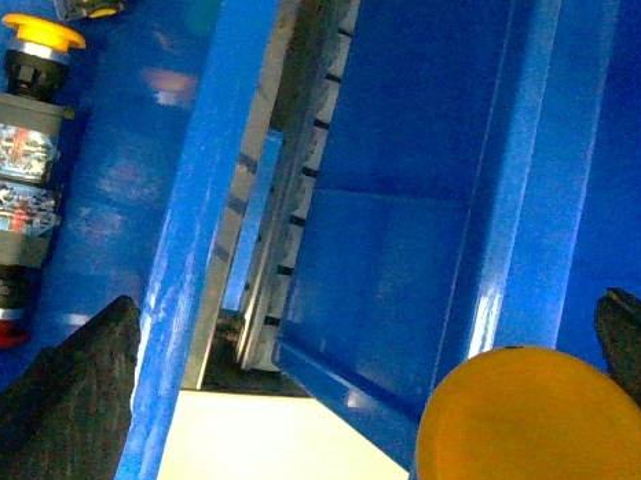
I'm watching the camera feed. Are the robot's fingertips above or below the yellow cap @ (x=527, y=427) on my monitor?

above

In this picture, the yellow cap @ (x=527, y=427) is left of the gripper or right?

right

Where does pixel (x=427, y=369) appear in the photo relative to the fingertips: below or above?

below

